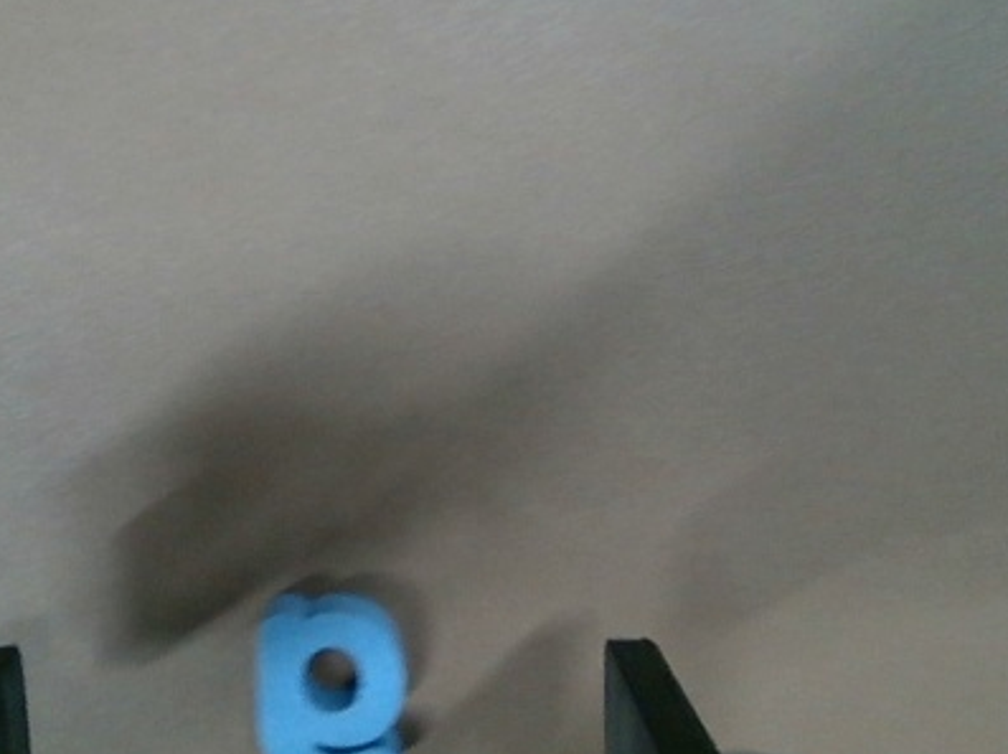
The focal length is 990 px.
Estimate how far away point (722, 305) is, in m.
0.16
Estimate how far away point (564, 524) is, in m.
0.16
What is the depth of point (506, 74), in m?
0.15
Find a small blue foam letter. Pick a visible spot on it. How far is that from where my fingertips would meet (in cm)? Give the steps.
Where the fingertips would meet: pixel (316, 656), depth ≈ 16.4 cm
Small blue foam letter: pixel (328, 740), depth ≈ 16.2 cm
Ahead = object depth - fingertip depth = 16.2 - 16.4 = -0.2 cm
Right of the fingertips ≈ 0.2 cm
Down from the fingertips ≈ 1.3 cm
Total distance = √(ahead² + right² + down²) = √((-0.2)² + 0.2² + 1.3²) = 1.3 cm
